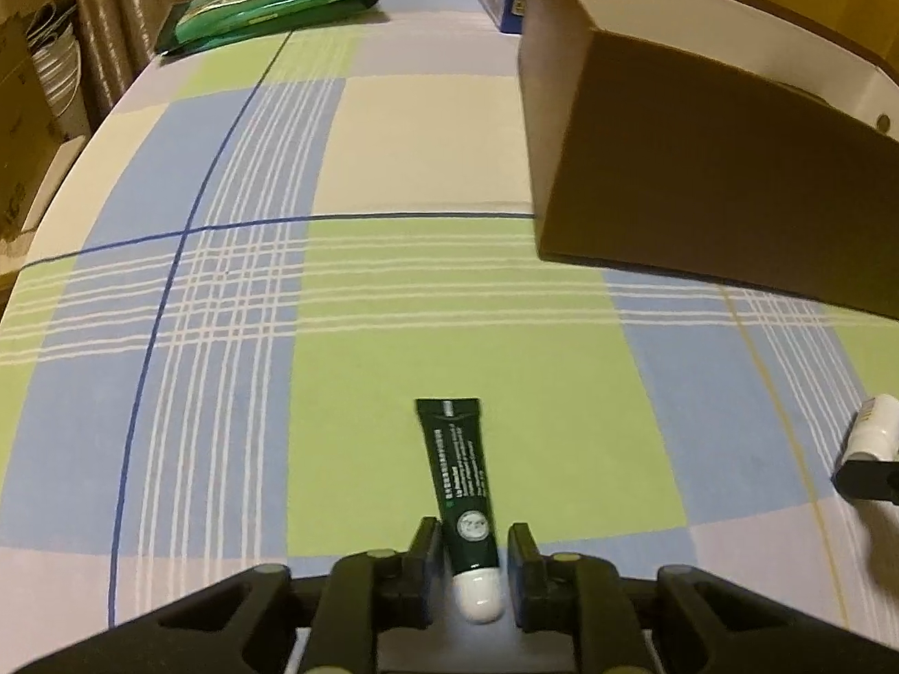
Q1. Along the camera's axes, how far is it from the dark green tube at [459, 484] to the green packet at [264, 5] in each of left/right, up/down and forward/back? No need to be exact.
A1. 20 centimetres to the left, 41 centimetres up and 17 centimetres forward.

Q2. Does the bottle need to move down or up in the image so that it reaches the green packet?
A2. Up.

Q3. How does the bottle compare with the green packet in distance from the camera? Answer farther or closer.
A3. Closer.

